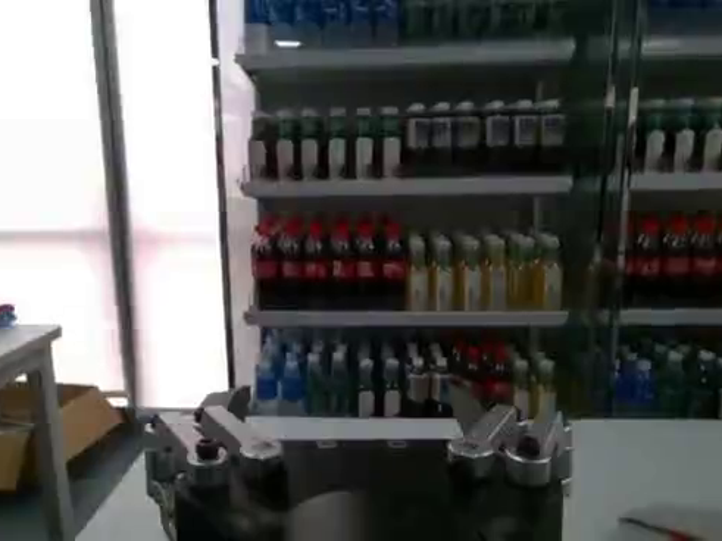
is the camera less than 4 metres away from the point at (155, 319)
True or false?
True
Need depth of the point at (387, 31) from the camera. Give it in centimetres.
133.1 centimetres from the camera.
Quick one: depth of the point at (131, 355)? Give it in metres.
2.012 metres or so.
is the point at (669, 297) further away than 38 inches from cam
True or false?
True
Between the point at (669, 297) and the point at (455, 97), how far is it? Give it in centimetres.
roughly 85.1 centimetres
